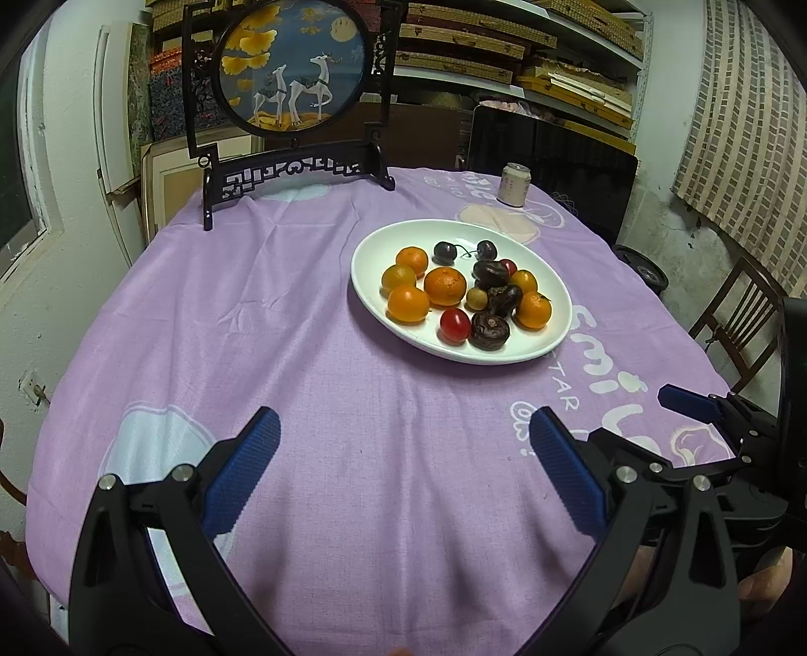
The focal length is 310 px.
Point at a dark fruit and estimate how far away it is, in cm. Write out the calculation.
Location: (488, 329)
Opposite edges: (471, 327), (508, 337)
Apparent size = √((508 − 471)² + (337 − 327)²) = 38 px
Real size ≈ 3.7 cm
Depth = focal length × real size ÷ apparent size = 310 × 3.7 ÷ 38 = 30.2 cm
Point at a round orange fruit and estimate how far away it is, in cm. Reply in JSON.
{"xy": [413, 256], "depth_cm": 34.7}
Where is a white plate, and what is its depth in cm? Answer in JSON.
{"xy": [377, 251], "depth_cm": 36.9}
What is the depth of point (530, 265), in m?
0.390
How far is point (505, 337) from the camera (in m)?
0.284
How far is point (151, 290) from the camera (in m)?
0.305
